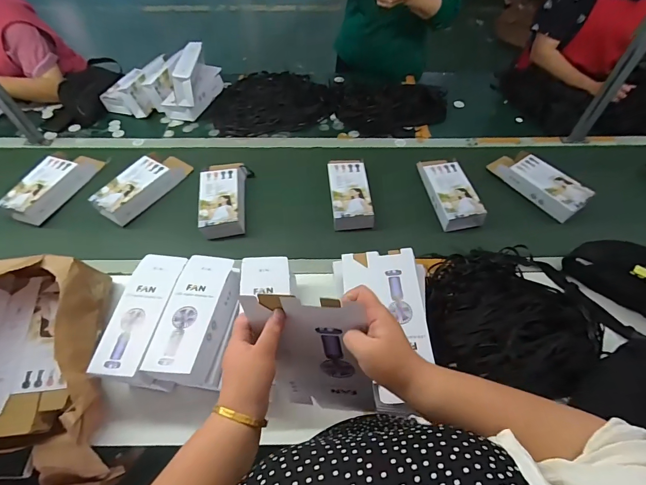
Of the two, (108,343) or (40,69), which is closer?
(108,343)

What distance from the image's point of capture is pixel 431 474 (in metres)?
0.262

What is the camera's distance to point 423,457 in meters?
0.276

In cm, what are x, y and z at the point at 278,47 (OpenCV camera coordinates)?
(-32.6, -142.8, 258.8)

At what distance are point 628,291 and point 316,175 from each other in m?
0.770

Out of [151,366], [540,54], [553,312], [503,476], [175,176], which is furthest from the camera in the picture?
[540,54]

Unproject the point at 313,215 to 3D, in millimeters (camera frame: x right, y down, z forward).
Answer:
(-24, -72, 924)

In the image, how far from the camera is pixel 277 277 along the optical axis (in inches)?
27.38

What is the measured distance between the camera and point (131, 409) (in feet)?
2.225

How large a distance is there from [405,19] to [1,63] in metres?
1.209

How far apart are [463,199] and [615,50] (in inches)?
27.28

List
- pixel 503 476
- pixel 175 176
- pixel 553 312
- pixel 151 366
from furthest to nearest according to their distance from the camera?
pixel 175 176 > pixel 553 312 > pixel 151 366 > pixel 503 476

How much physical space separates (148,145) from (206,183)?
0.280 metres

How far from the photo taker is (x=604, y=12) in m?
0.952

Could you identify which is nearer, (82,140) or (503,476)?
(503,476)

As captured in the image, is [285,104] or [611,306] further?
[285,104]

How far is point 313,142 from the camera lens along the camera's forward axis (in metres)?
1.054

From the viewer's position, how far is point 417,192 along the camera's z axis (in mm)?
969

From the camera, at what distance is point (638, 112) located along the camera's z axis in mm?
950

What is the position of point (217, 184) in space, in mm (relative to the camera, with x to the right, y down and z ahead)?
(-267, -148, 895)

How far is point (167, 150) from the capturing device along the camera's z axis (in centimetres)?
102.4

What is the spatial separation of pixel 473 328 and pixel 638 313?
1.169 ft

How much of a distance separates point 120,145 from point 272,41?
196.6 centimetres
